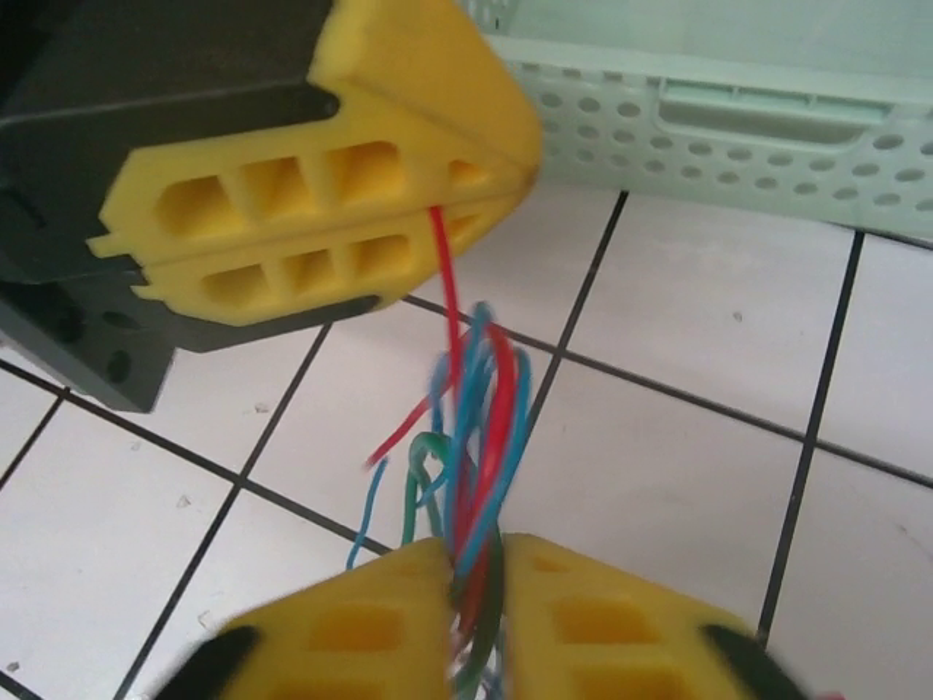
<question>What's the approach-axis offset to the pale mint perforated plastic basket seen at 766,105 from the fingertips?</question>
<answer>13.4cm</answer>
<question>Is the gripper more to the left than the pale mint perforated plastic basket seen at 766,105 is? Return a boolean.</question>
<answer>True</answer>
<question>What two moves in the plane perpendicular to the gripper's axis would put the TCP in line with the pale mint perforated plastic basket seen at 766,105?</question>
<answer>Right 9.5cm and up 6.2cm</answer>
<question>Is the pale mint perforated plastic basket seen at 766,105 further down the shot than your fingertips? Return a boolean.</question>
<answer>False</answer>
